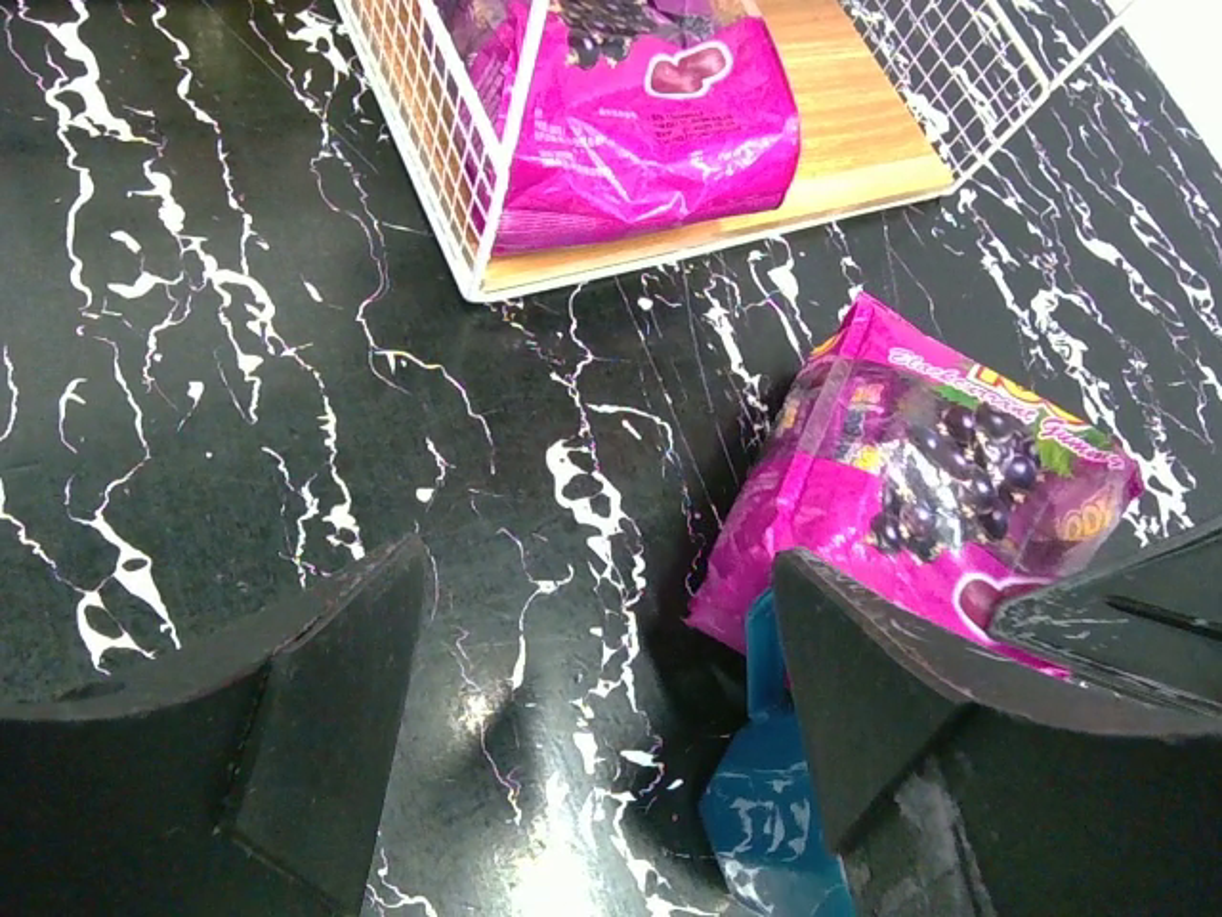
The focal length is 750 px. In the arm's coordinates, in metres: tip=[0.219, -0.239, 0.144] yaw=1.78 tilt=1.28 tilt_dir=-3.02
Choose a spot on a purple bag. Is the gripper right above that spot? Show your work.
Purple bag: pixel (659, 125)
Spot straight below the gripper: (494, 659)
Error right in the image ≈ 0.038 m
Error up in the image ≈ 0.197 m
Image right, in the arm's axes = (cos(yaw), sin(yaw)) = (cos(1.78), sin(1.78)) = (-0.208, 0.978)
Image up, in the arm's axes = (-sin(yaw), cos(yaw)) = (-0.978, -0.208)
Move = error right × image right + error up × image up = 0.038 × (-0.208, 0.978) + 0.197 × (-0.978, -0.208) = (-0.201, -0.004) m
New position = tip + move = (0.219, -0.239) + (-0.201, -0.004) = (0.018, -0.243) m
Length of the move = √((-0.201)² + (-0.004)²) = 0.201 m
Lined up (within 0.02 m)? 0.201 ≥ 0.02, so no
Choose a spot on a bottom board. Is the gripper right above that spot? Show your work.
Bottom board: pixel (867, 161)
Spot straight below the gripper: (494, 659)
Error right in the image ≈ 0.181 m
Error up in the image ≈ 0.274 m
Image right, in the arm's axes = (cos(yaw), sin(yaw)) = (cos(1.78), sin(1.78)) = (-0.208, 0.978)
Image up, in the arm's axes = (-sin(yaw), cos(yaw)) = (-0.978, -0.208)
Move = error right × image right + error up × image up = 0.181 × (-0.208, 0.978) + 0.274 × (-0.978, -0.208) = (-0.306, 0.120) m
New position = tip + move = (0.219, -0.239) + (-0.306, 0.120) = (-0.087, -0.119) m
Length of the move = √((-0.306)² + 0.120²) = 0.329 m
Lined up (within 0.02 m)? 0.329 ≥ 0.02, so no
